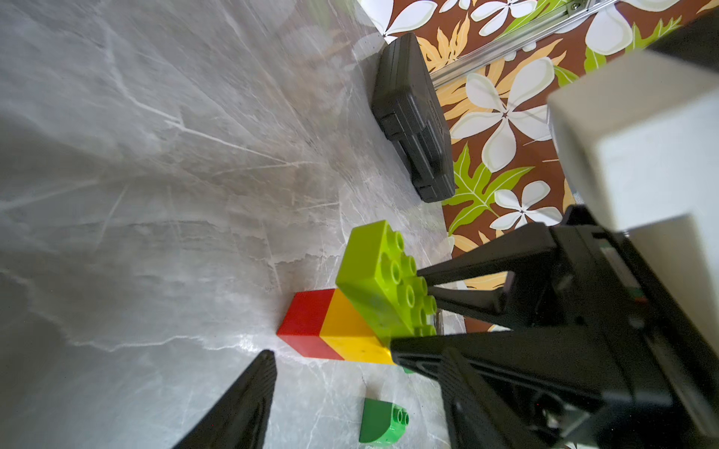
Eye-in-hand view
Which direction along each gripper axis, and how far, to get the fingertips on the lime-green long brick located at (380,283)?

Right by 9mm, up by 24mm, forward by 15mm.

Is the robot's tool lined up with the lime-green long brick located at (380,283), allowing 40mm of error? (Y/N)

Y.

